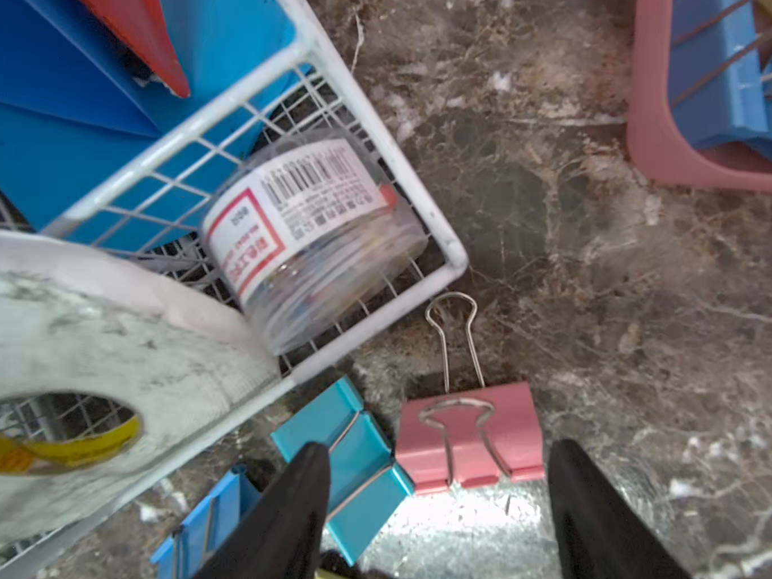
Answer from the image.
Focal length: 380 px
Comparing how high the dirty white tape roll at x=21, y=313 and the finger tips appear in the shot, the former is higher.
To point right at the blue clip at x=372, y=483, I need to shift 2 centimeters left and 5 centimeters down.
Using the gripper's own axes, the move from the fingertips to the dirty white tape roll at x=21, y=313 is 9 centimeters left, 4 centimeters up and 1 centimeter forward.
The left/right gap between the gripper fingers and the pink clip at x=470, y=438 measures 1 centimeter right.
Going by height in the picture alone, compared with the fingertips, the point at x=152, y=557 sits lower.
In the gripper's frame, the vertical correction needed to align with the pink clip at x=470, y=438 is 3 centimeters down.
